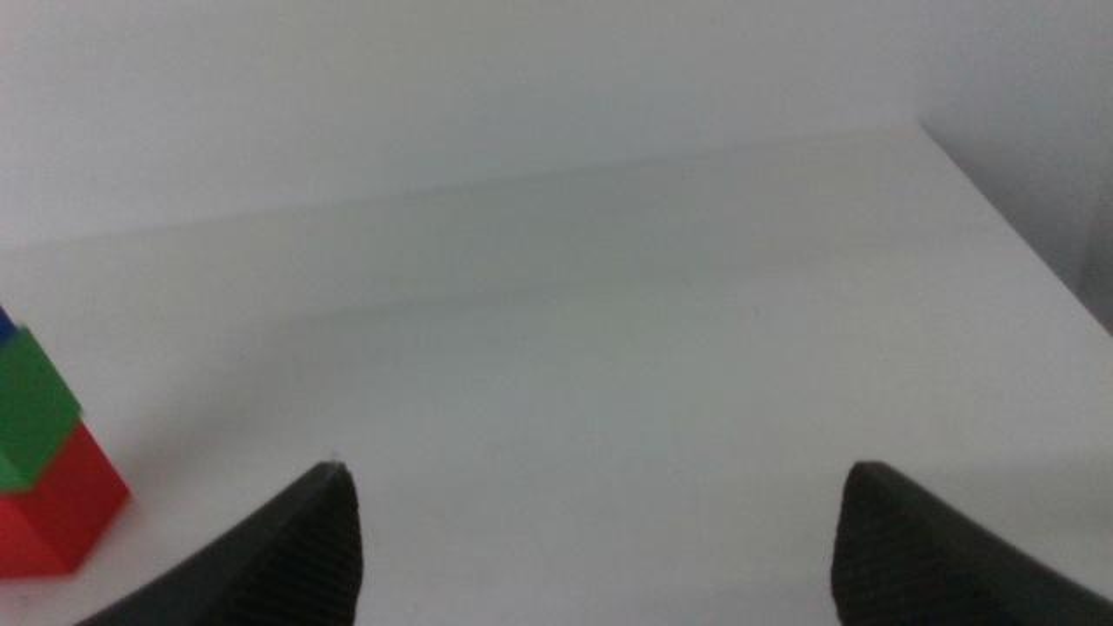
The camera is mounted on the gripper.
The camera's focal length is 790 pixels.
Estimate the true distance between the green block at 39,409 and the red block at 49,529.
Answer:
5.1 centimetres
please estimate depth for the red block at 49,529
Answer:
The camera is 33.3 centimetres from the red block at 49,529.
